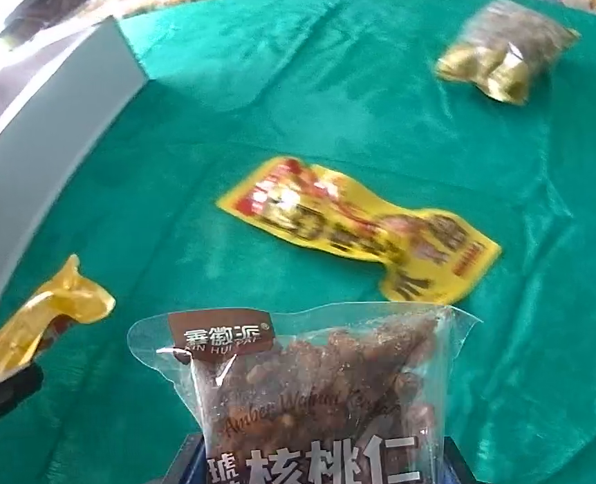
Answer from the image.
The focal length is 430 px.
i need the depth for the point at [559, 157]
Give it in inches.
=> Close to 9.7 inches.
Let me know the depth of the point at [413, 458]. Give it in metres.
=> Estimated at 0.097 metres.
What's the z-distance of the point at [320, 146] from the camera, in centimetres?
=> That's 30.0 centimetres.
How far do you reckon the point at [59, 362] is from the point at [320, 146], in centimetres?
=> roughly 23.5 centimetres
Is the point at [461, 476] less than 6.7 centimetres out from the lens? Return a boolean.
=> False
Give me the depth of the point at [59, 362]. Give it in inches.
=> About 9.9 inches.
